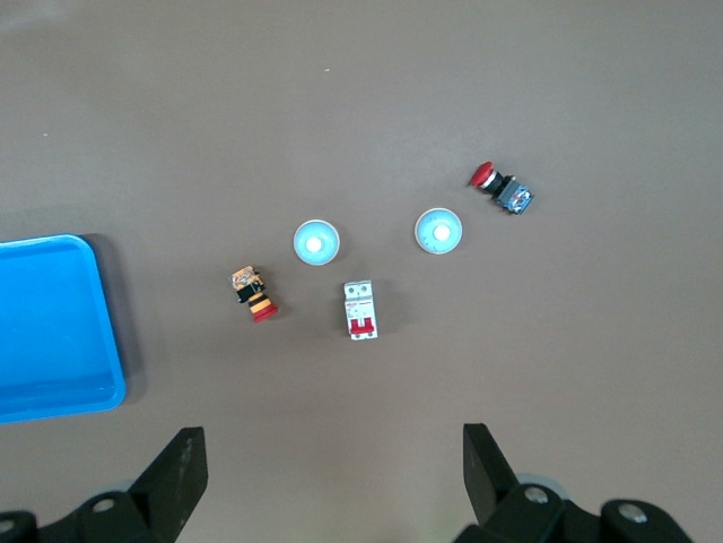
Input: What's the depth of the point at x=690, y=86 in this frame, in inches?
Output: 22.6 inches.
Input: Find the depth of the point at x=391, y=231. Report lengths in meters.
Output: That's 0.619 meters.
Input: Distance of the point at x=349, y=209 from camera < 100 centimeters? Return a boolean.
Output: true
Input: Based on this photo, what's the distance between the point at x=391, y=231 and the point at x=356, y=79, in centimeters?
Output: ~20.9 centimeters
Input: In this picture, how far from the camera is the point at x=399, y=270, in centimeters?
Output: The depth is 62.8 centimeters.
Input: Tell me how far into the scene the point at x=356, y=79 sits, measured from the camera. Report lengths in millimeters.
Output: The point at x=356, y=79 sits about 585 millimeters away.
